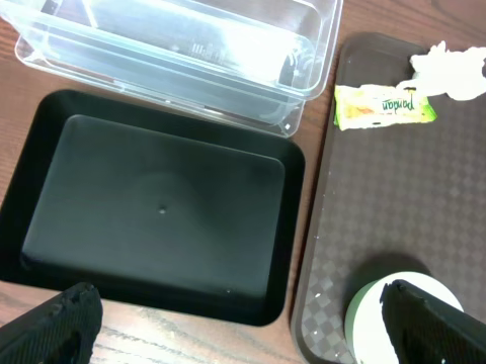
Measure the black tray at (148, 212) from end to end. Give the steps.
Physical span: about 27.7 cm
Endpoints: (11, 181), (294, 231)
Apparent span = sqrt((294 - 11)^2 + (231 - 181)^2) = 287 px
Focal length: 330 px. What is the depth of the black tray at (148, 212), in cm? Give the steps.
Distance = focal length * physical span / apparent span = 330 * 27.7 / 287 = 31.9 cm
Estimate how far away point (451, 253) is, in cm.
37.9
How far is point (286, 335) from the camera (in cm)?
33.4
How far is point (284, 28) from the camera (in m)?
0.40
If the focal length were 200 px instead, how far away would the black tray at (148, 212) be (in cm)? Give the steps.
Distance = focal length * physical span / apparent span = 200 * 27.7 / 287 = 19.3 cm
